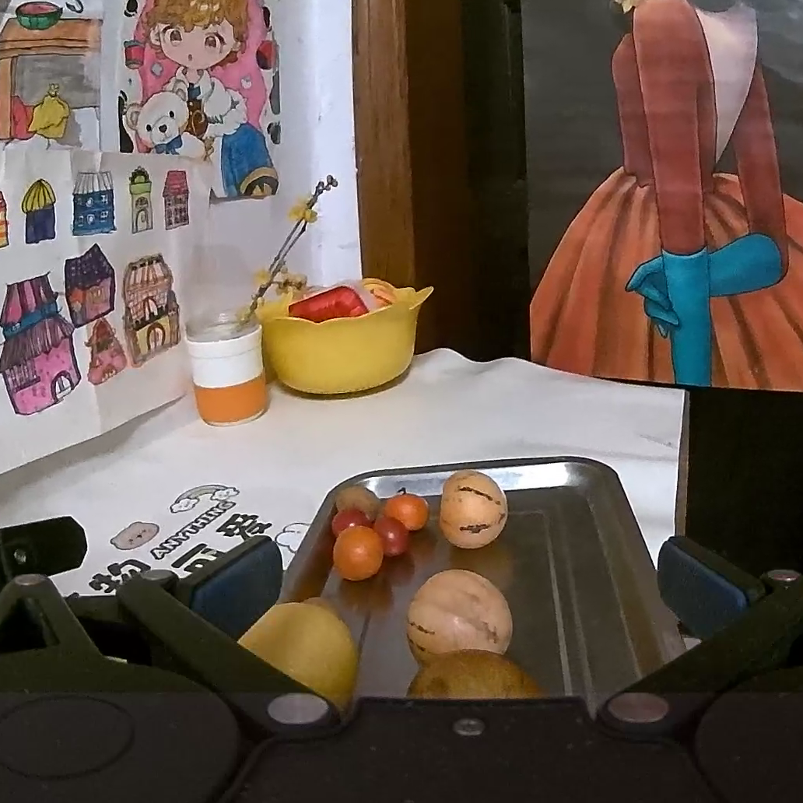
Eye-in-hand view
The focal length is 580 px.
Prompt: Suppose the planner mirrors the frame horizontally. Which side, right or left, holds the metal tray located at 569,562?
Response: Left.

Prompt: Would an on-camera flash light the orange-and-white cup located at 227,358 more strongly than the yellow fruit located at 300,639?
Response: No.

Prompt: After turning this image 90 degrees to the left, is the metal tray located at 569,562 in the top or bottom half?
Response: Top.

Prompt: Imagine showing someone this image flipped left-to-right; which object would they see farther right, the orange-and-white cup located at 227,358 or the brownish fruit located at 473,502?
Response: The orange-and-white cup.

Prompt: Answer false or true: the brownish fruit located at 473,502 would be the longer one if set beside the orange-and-white cup located at 227,358.
Response: False.

Prompt: Would the claim that the brownish fruit located at 473,502 is smaller than the orange-and-white cup located at 227,358 be incorrect for the real objects?
Response: No.

